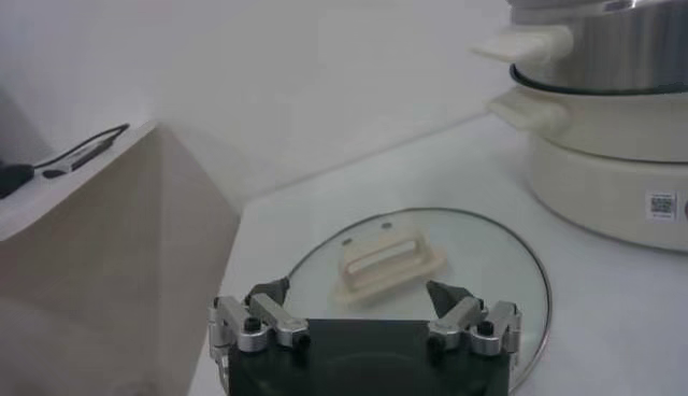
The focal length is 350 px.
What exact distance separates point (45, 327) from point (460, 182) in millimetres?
954

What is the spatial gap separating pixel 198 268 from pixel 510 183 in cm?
63.4

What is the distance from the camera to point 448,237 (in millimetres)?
405

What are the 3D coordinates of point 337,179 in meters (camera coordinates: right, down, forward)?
(-0.015, -0.036, 0.628)

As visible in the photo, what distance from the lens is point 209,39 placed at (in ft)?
1.816

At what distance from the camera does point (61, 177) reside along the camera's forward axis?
0.389 meters

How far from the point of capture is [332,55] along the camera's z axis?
0.580 metres

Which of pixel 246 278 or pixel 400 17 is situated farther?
pixel 400 17

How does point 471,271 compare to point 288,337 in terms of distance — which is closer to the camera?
point 288,337

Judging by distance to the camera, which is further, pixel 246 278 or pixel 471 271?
pixel 246 278

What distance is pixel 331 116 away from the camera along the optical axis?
62.7 cm

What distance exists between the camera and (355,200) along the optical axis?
21.55 inches

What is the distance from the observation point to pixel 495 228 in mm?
392

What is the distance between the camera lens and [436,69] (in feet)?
1.977

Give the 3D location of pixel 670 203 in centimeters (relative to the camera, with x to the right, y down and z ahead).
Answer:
(24.9, 0.3, 26.8)

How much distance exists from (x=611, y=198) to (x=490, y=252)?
0.379ft

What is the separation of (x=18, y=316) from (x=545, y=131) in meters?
1.066
